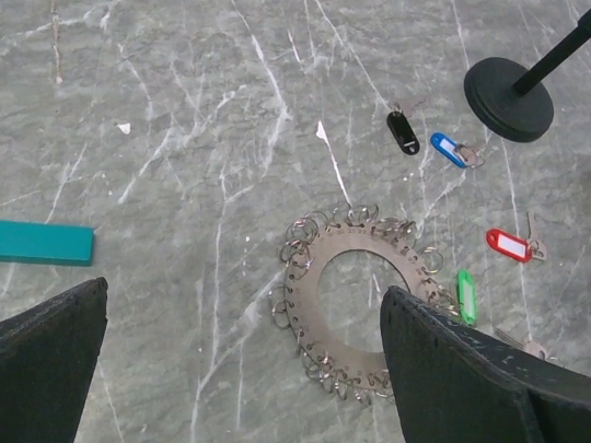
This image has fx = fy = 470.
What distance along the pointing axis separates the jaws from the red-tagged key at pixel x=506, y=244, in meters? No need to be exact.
Projected onto the approach axis, the distance from the fingertips to the red-tagged key at pixel x=506, y=244 comes to 0.20 m.
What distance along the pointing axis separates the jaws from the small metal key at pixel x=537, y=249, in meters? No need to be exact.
Projected onto the approach axis, the distance from the fingertips to the small metal key at pixel x=537, y=249 comes to 0.20 m.
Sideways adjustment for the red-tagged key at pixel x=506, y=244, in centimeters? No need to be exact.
Relative to the jaws, the side-to-side position of the red-tagged key at pixel x=506, y=244 is 24 cm right.
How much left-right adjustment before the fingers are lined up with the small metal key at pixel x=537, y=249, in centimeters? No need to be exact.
Measured sideways from the fingers, the position of the small metal key at pixel x=537, y=249 is 28 cm right.
